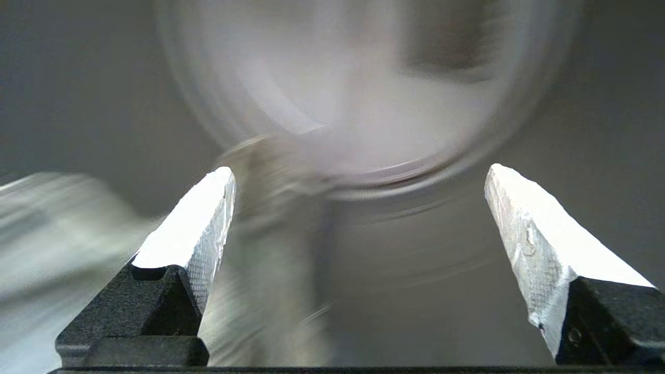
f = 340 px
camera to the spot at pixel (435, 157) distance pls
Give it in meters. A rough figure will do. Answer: around 0.65 meters
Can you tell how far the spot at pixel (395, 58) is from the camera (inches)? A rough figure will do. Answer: around 24 inches
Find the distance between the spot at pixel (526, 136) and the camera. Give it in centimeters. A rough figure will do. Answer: around 56 centimeters
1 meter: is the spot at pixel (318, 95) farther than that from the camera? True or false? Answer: false
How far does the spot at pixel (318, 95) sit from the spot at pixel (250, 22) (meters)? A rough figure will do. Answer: around 0.18 meters
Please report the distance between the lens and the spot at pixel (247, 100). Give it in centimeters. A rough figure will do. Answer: around 68 centimeters
